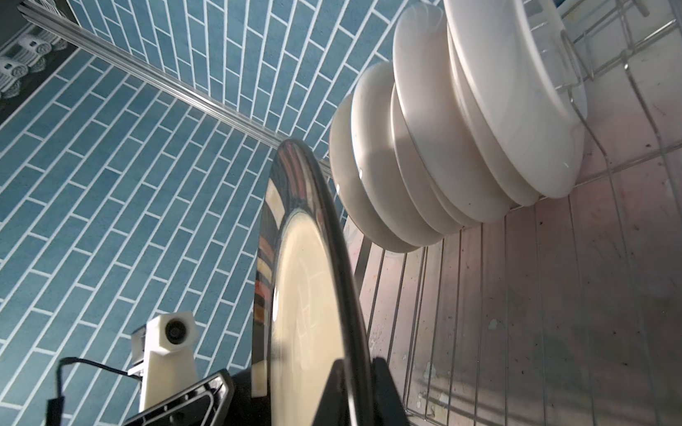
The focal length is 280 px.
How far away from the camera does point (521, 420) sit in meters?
0.220

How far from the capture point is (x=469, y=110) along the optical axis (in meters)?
0.181

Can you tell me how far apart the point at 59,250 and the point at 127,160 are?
239mm

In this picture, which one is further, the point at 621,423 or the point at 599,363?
the point at 599,363

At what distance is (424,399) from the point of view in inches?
12.54

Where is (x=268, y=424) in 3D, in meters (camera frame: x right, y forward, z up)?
(-0.049, 0.193, -0.136)

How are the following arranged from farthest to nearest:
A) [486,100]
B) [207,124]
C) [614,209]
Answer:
[207,124], [614,209], [486,100]

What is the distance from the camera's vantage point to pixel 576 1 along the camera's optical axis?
0.345 metres

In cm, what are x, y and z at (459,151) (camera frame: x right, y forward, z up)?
(9.2, 21.0, 4.4)

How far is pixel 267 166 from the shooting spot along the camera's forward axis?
2.942 ft

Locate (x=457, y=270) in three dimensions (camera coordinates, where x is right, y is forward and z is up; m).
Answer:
(0.150, 0.348, -0.069)

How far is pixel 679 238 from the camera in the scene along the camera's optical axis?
17.3 centimetres

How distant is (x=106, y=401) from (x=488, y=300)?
31.12 inches

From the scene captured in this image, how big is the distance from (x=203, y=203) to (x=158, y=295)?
9.41 inches

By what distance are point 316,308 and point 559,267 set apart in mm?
227

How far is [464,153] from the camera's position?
0.212 meters

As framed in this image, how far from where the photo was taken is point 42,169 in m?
0.688

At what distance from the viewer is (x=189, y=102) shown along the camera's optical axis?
85.0cm

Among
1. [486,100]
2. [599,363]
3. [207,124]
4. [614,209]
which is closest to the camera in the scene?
[486,100]

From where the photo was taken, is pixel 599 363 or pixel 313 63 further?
pixel 313 63

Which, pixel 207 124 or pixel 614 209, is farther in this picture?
pixel 207 124

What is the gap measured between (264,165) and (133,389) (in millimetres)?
604

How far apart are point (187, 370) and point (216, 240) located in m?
0.595
